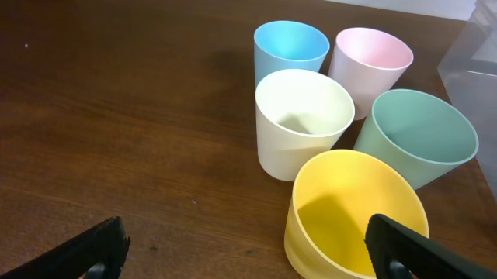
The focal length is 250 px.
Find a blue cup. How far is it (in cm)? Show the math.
Location: (290, 43)
Edge pixels: (255, 55), (327, 39)
Apparent size = √((327 − 255)² + (55 − 39)²) = 74 px
Real size ≈ 7.7 cm
Depth = focal length × real size ÷ apparent size = 250 × 7.7 ÷ 74 = 26.0 cm
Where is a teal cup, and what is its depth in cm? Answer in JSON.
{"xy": [418, 135], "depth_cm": 23.1}
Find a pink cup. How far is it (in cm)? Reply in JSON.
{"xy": [373, 57], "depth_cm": 28.6}
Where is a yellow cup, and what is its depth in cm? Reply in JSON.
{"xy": [349, 187], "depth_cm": 18.4}
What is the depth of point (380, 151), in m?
0.185
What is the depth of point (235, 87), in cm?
33.2
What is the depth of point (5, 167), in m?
0.237
